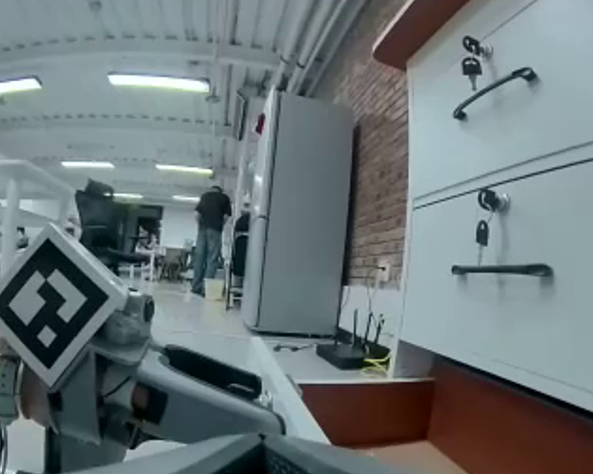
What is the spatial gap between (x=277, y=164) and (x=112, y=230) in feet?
5.912

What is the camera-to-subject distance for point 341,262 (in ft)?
5.738

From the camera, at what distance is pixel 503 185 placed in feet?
0.862

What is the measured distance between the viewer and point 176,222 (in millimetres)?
4407

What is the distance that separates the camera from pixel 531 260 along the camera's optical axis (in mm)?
220

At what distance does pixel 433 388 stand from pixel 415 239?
21.8 centimetres

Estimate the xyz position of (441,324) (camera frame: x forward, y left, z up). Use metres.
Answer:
(0.310, -0.174, -0.098)

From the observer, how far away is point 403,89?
1.453 metres

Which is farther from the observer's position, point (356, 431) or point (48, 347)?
point (356, 431)

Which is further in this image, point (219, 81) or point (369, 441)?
point (219, 81)

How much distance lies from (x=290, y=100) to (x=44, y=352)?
1.923 metres

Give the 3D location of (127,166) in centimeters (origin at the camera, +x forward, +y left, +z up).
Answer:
(431.1, 277.2, 127.7)

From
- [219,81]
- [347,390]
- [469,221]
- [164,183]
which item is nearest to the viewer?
[469,221]

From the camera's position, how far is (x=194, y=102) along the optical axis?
4.063m

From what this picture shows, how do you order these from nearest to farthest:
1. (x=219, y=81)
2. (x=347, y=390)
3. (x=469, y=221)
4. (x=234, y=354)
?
(x=469, y=221), (x=347, y=390), (x=234, y=354), (x=219, y=81)

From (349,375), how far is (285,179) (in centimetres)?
114.7

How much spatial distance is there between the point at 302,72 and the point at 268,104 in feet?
4.670

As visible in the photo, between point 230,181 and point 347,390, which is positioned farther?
point 230,181

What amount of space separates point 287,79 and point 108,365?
3.584m

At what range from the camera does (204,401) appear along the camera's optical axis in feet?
0.416

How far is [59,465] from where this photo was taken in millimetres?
104

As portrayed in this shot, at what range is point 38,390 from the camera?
4.44 inches

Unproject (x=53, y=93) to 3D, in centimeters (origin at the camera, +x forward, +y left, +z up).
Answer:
(330.9, 351.7, 237.4)
